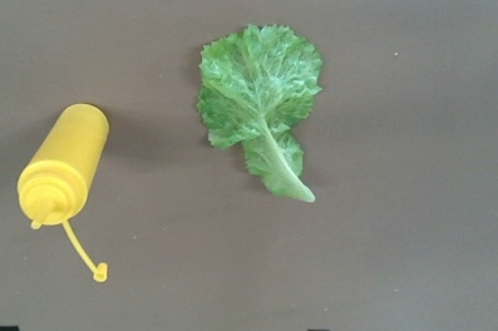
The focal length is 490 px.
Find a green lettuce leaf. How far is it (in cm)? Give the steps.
Position in the image: (264, 99)
Edges: (254, 176), (263, 26)
Size in pixels = sqrt((263 - 254)^2 + (176 - 26)^2) = 150 px
Real size: about 14.0 cm
Distance = focal length * real size / size in pixels = 490 * 14.0 / 150 = 45.7 cm
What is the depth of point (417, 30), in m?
0.434
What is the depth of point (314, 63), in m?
0.436
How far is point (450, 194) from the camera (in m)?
0.512
